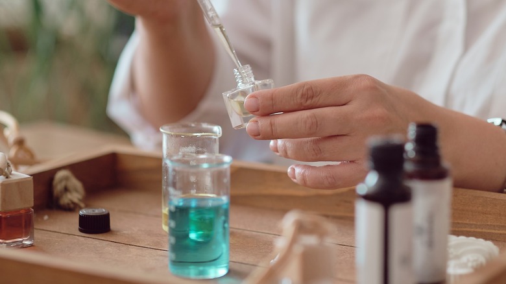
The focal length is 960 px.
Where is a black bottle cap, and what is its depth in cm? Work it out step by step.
Position in the image: (386, 153)
Edges: (370, 138), (401, 167)
Apparent span = sqrt((401 - 370)**2 + (167 - 138)**2) = 42 px
Physical span ~ 2.6 cm
Depth = focal length * physical span / apparent span = 960 * 2.6 / 42 = 59.4 cm
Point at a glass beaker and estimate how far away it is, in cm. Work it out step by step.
Position in the image: (199, 214)
Edges: (198, 278), (199, 155)
Apparent span = sqrt((199 - 198)**2 + (278 - 155)**2) = 123 px
Physical span ~ 9.0 cm
Depth = focal length * physical span / apparent span = 960 * 9.0 / 123 = 70.2 cm
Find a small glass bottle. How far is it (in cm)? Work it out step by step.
Position in the image: (241, 94)
Edges: (232, 126), (250, 66)
Apparent span = sqrt((250 - 232)**2 + (126 - 66)**2) = 63 px
Physical span ~ 5.3 cm
Depth = focal length * physical span / apparent span = 960 * 5.3 / 63 = 80.8 cm
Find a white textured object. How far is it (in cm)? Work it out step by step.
Position in the image: (468, 254)
Edges: (448, 260), (496, 246)
Apparent span = sqrt((496 - 448)**2 + (260 - 246)**2) = 50 px
Physical span ~ 3.6 cm
Depth = focal length * physical span / apparent span = 960 * 3.6 / 50 = 69.1 cm
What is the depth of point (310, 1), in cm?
115.6
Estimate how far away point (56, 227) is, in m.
0.82
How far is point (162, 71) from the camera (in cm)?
107.4
